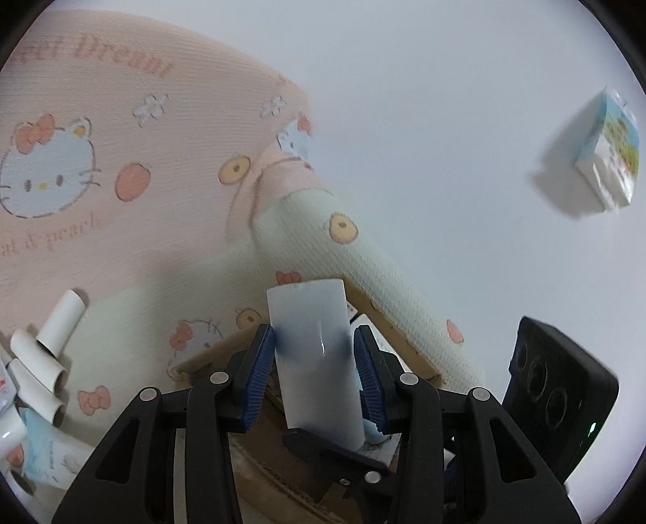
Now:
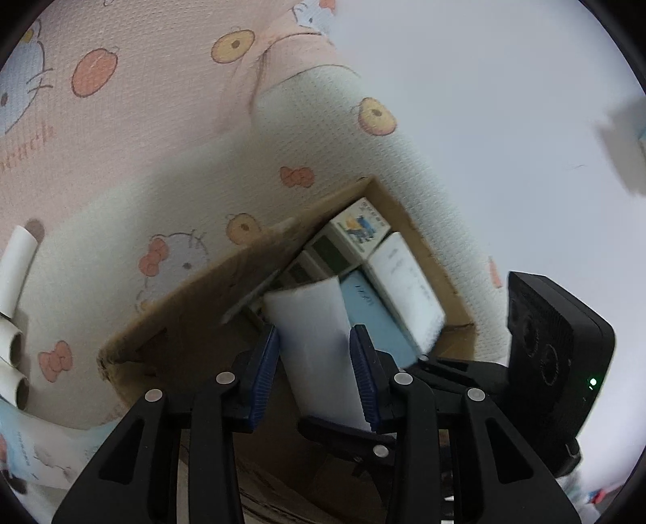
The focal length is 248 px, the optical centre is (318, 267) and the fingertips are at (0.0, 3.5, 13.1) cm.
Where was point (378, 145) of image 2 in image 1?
[345, 251]
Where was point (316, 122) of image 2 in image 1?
[299, 235]
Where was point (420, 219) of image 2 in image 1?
[381, 301]
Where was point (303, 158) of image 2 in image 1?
[292, 264]
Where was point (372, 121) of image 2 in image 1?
[339, 232]
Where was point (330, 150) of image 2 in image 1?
[311, 257]
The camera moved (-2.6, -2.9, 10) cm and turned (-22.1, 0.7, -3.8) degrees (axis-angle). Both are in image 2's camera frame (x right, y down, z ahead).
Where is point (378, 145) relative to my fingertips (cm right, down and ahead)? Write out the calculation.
Same point in image 1: (345, 251)
Lens distortion: too large to triangulate
Depth ~ 26.3 cm
Right of the camera ~ 7.2 cm
Down from the camera ~ -14.5 cm
Offset = (right, down, depth) - fingertips = (7.2, -14.5, 26.3) - (0.0, 3.5, 13.1) = (7.2, -18.0, 13.2) cm
Between the fingers? no
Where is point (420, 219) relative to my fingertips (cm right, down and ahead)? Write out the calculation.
Same point in image 1: (381, 301)
Lens distortion: too large to triangulate
Depth ~ 27.3 cm
Right of the camera ~ 12.2 cm
Down from the camera ~ -5.8 cm
Offset = (right, down, depth) - fingertips = (12.2, -5.8, 27.3) - (0.0, 3.5, 13.1) = (12.2, -9.3, 14.2) cm
Between the fingers? no
